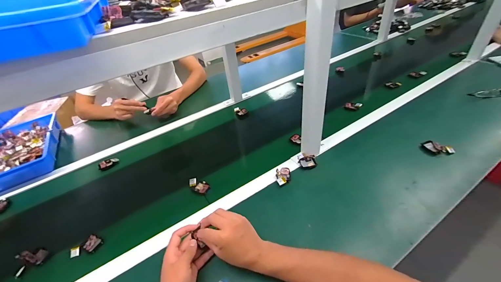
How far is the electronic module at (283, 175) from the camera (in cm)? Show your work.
Edges: (282, 167), (282, 185)
Real size ≈ 4.9 cm
Size in the image = 185 - 167 = 18 px
Focal length ≈ 230 px
Distance from the camera = focal length × real size / size in the image = 230 × 4.9 / 18 = 62.6 cm
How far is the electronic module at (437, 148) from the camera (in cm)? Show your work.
Edges: (421, 143), (454, 153)
Real size ≈ 9.7 cm
Size in the image = √((454 - 421)² + (153 - 143)²) = 34 px
Distance from the camera = focal length × real size / size in the image = 230 × 9.7 / 34 = 65.6 cm
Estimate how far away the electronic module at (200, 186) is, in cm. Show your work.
Edges: (189, 180), (209, 188)
Real size ≈ 6.1 cm
Size in the image = √((209 - 189)² + (188 - 180)²) = 22 px
Distance from the camera = focal length × real size / size in the image = 230 × 6.1 / 22 = 63.8 cm
